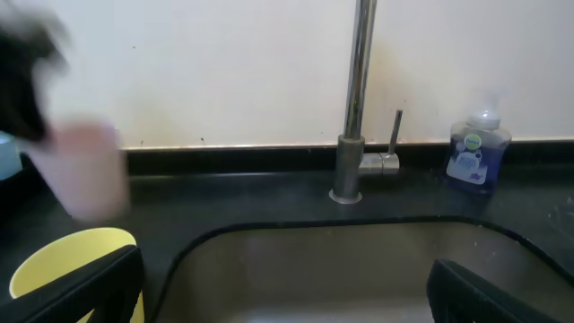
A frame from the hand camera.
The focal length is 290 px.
To grasp the pink cup at (x=90, y=170), the jaws have to slide left.
The approach-axis offset between the TCP and the pink cup at (x=90, y=170) is 19.9 cm.
The approach depth from the fingertips to the yellow cup at (x=72, y=260) is about 10.3 cm.
The forward offset of the faucet at (x=360, y=99) from the gripper's fingertips along the gripper's axis is 31.5 cm.
Relative to my fingers, the faucet at (x=360, y=99) is on my right.
Relative to the gripper, the yellow cup at (x=72, y=260) is on the left.
